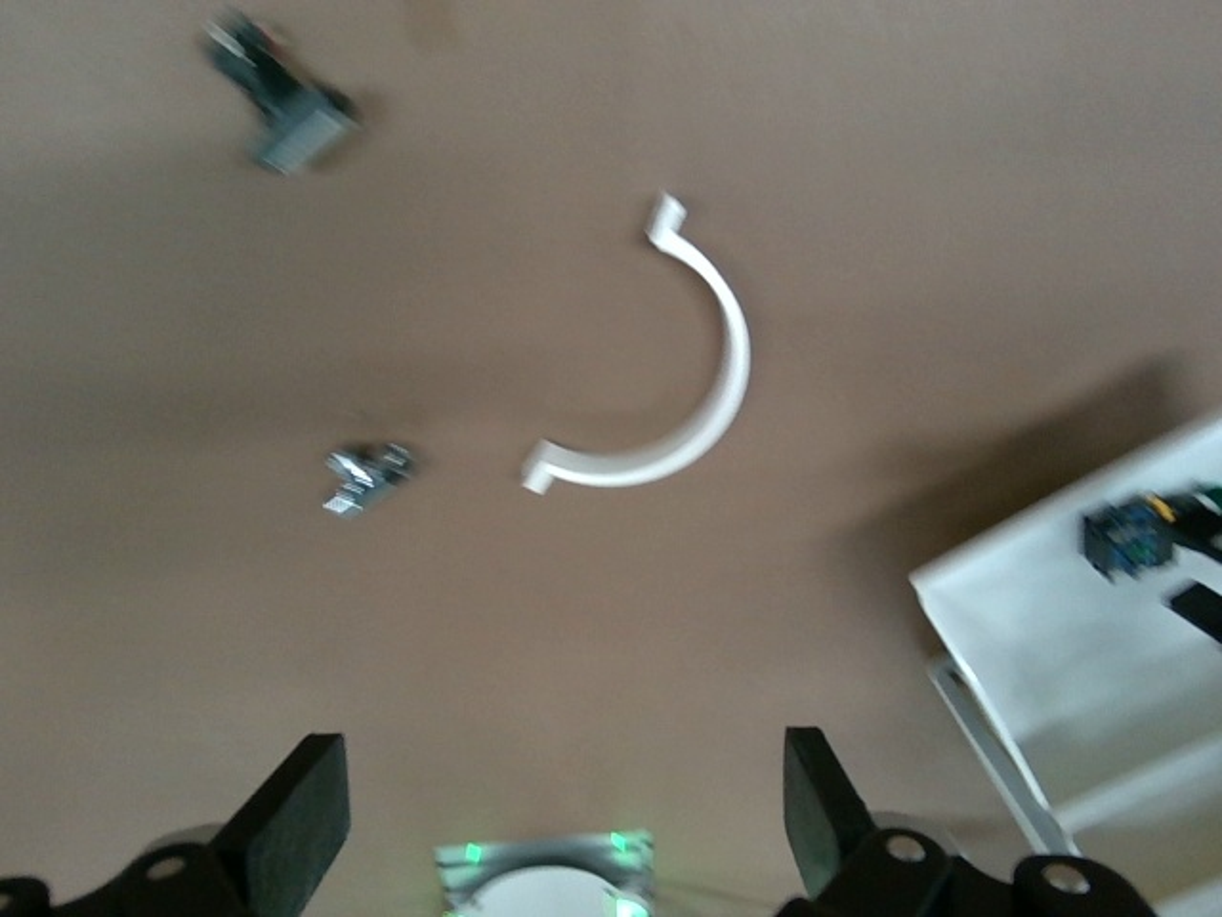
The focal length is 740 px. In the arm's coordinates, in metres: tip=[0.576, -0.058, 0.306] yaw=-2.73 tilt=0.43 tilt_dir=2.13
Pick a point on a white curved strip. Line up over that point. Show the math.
White curved strip: at (621, 469)
Where the gripper would land: (560, 313)
Offset right in the picture ≈ 0.034 m
Offset up in the picture ≈ -0.101 m
Picture right, in the arm's axes = (cos(yaw), sin(yaw)) = (cos(-2.73), sin(-2.73)) = (-0.916, -0.400)
Picture up, in the arm's axes = (-sin(yaw), cos(yaw)) = (0.400, -0.916)
Move = offset right × picture right + offset up × picture up = 0.034 × (-0.916, -0.400) + (-0.101) × (0.400, -0.916) = (-0.072, 0.079) m
New position = tip + move = (0.576, -0.058) + (-0.072, 0.079) = (0.504, 0.021) m
Length of the move = √((-0.072)² + 0.079²) = 0.107 m
Lined up before the move (within 0.02 m)? 0.107 ≥ 0.02, so no
